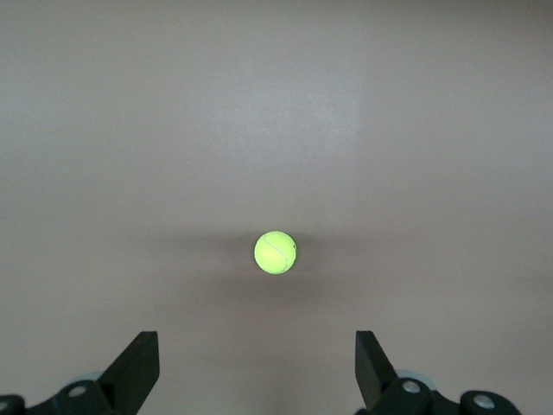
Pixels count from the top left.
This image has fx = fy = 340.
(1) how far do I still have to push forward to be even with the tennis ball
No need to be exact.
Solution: roughly 12 inches
